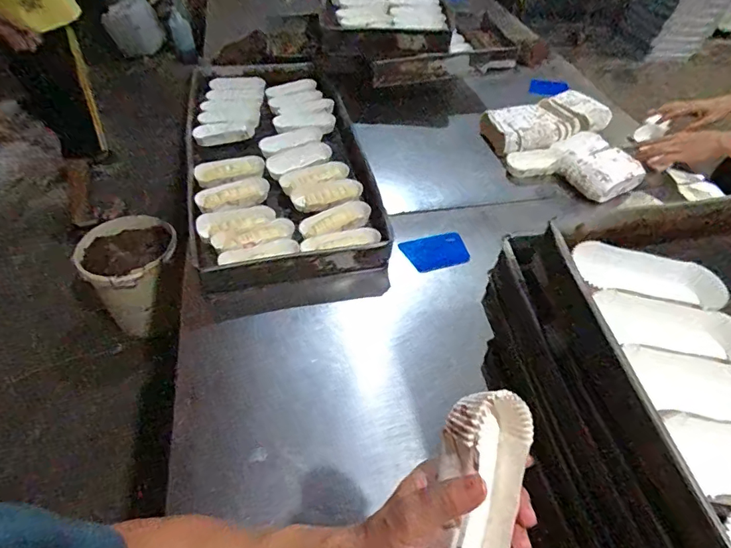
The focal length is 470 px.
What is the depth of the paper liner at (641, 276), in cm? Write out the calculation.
Opposite edges: (572, 259), (728, 294)
True size ≈ 16.6 cm
Size in the image = √((728 − 572)² + (294 − 259)²) = 160 px
Depth = focal length × true size ÷ size in the image = 470 × 16.6 ÷ 160 = 48.8 cm
